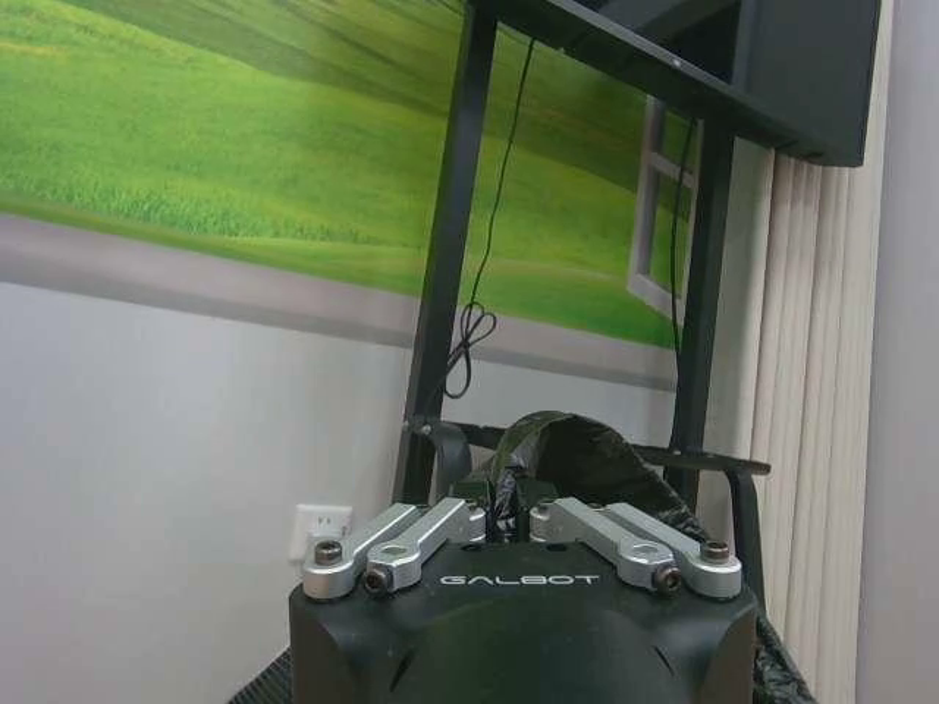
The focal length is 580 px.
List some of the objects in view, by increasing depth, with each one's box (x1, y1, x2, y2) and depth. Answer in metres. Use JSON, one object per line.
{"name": "black metal TV stand", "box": [393, 3, 769, 595], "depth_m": 0.797}
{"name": "white wall socket", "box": [288, 505, 352, 563], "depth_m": 0.865}
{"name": "green landscape mural", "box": [0, 0, 671, 346], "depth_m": 0.875}
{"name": "black television", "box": [472, 0, 879, 166], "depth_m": 0.974}
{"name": "beige curtain", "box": [709, 0, 894, 704], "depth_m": 1.108}

